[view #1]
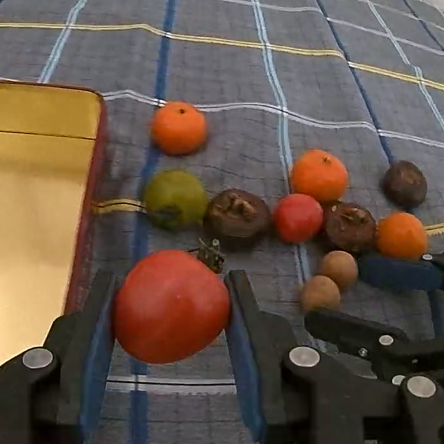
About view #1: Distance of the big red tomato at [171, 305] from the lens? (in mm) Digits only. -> 100
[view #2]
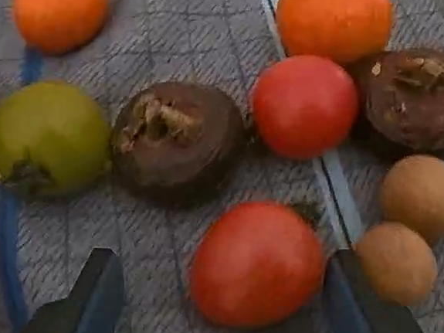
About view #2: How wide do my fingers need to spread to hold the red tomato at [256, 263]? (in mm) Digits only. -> 35
